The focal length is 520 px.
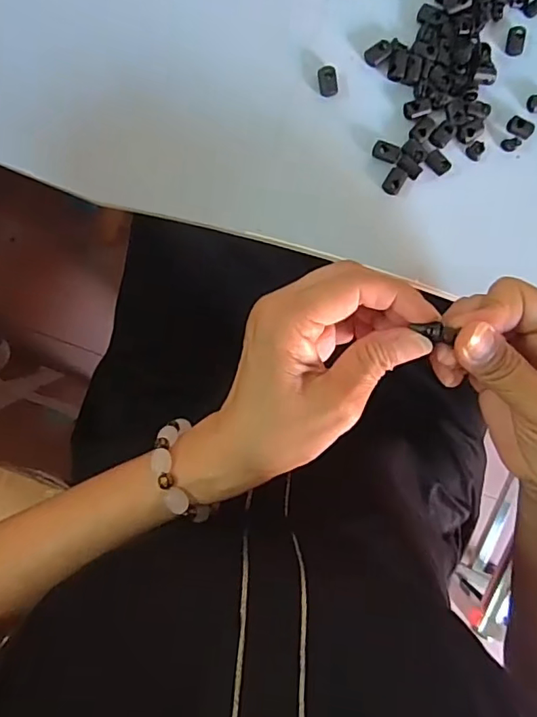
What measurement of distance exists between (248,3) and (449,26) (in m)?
0.12

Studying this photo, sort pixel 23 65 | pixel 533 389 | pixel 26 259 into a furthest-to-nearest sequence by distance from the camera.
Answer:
1. pixel 26 259
2. pixel 23 65
3. pixel 533 389

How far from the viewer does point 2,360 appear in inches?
32.51

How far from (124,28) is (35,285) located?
700 millimetres

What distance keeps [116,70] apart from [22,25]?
0.05m

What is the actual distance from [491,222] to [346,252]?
0.10 metres

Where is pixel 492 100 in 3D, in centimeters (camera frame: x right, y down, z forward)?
(13.8, -15.9, 30.9)

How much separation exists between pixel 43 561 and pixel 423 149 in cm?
31.6

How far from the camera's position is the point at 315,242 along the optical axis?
0.32m

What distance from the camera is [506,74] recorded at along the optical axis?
30.9cm

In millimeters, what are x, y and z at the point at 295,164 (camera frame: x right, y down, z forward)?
(16, -115, 302)

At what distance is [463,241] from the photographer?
0.33m

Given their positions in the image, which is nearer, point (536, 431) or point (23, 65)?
point (536, 431)

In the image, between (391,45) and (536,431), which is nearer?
(536,431)

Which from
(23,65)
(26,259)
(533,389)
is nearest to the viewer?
(533,389)

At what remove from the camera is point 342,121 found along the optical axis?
11.79 inches

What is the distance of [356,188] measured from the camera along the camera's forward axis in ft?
1.01

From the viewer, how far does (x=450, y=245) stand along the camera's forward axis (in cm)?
32.4

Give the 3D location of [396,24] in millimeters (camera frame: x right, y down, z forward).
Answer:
(77, -199, 296)

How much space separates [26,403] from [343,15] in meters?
0.61

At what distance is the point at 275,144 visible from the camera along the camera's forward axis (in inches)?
11.74

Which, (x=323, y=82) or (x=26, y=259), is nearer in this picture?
(x=323, y=82)

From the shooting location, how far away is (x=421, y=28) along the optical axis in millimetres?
296
